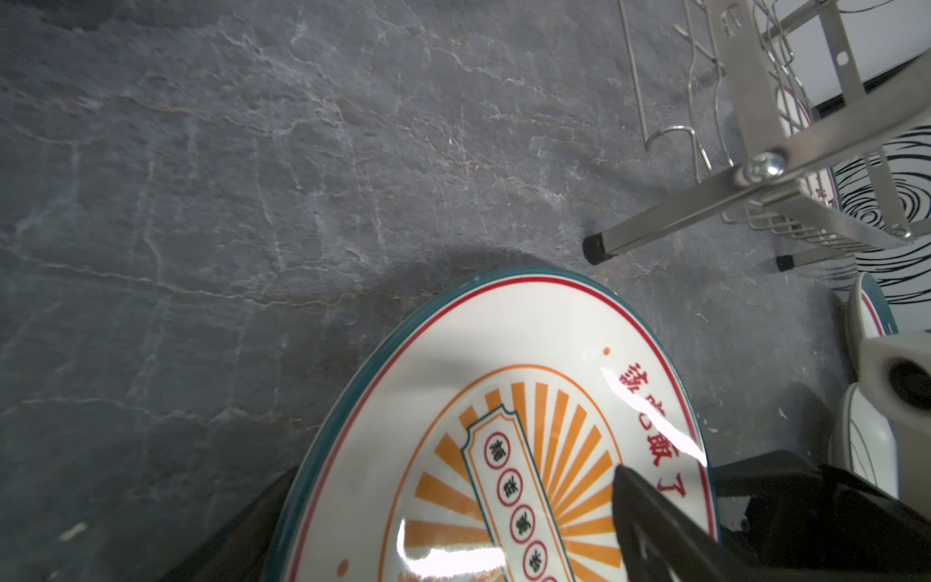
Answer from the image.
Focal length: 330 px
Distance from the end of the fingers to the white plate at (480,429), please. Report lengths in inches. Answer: 1.2 inches.
